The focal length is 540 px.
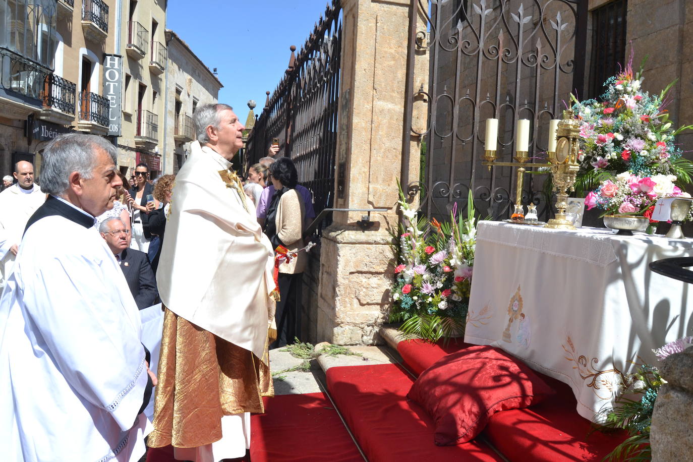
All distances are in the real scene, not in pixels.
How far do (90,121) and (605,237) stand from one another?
18.7m

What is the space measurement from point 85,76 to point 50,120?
400 cm

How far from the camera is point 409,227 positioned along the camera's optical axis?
4.50 metres

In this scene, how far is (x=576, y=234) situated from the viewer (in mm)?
2762

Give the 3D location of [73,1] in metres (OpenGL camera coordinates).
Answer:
(-8.55, 7.19, -16.89)

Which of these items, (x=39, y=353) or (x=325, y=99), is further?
(x=325, y=99)

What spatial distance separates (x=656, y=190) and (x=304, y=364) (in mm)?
2866

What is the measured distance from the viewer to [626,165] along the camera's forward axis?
3.68 metres

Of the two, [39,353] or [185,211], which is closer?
[39,353]

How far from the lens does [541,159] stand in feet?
18.1

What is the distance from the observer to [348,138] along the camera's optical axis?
15.1 feet

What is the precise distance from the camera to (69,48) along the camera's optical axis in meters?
17.2

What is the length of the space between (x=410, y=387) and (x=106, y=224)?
2.36m

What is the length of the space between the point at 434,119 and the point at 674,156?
6.01 feet

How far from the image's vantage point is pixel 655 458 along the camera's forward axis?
155cm

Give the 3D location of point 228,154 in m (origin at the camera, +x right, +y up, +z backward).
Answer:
(-0.69, 0.45, -3.17)

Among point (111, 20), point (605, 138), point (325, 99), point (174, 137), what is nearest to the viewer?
point (605, 138)

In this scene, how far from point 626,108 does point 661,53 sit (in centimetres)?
234

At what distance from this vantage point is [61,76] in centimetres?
1691

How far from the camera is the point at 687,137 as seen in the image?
16.3 feet

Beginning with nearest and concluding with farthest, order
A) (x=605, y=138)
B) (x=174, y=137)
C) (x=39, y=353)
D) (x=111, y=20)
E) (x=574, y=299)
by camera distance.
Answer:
(x=39, y=353) → (x=574, y=299) → (x=605, y=138) → (x=111, y=20) → (x=174, y=137)

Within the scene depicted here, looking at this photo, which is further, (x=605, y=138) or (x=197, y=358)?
(x=605, y=138)

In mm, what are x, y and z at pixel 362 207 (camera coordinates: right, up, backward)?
(139, 199, -4570)
